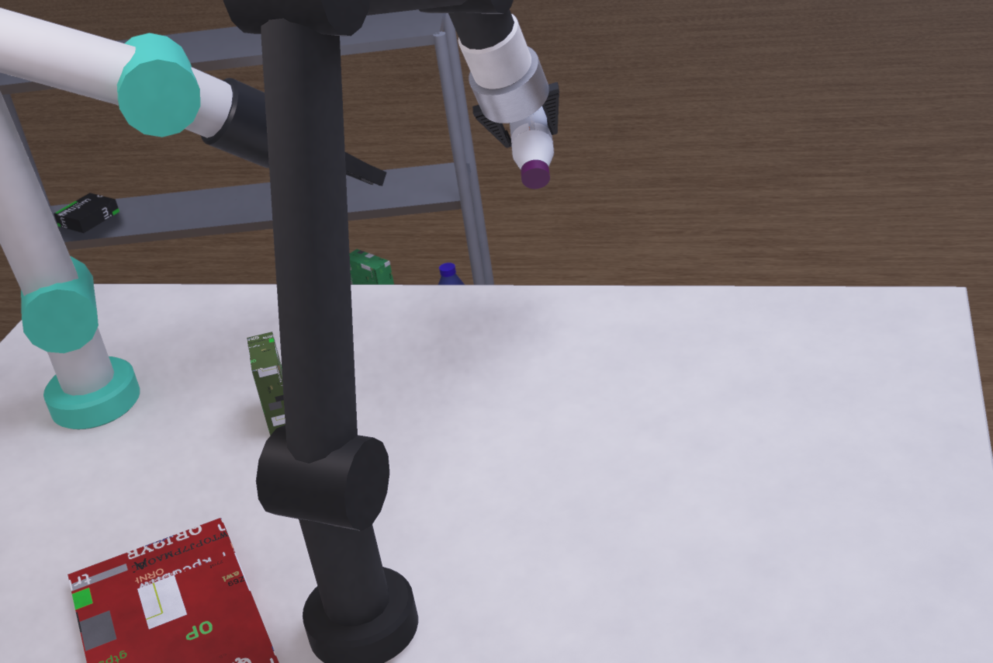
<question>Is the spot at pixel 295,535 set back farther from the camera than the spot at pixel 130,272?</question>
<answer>no</answer>
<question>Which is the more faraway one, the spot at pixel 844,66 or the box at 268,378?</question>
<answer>the spot at pixel 844,66</answer>
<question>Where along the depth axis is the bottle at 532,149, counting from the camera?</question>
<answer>1.33 m</answer>
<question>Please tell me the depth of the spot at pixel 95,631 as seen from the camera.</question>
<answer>1.15 m</answer>
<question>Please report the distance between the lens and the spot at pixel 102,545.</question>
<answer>1.27 m</answer>
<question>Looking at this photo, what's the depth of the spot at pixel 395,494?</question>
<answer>1.28 m</answer>
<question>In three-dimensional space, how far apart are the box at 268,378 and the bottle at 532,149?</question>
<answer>0.37 m</answer>
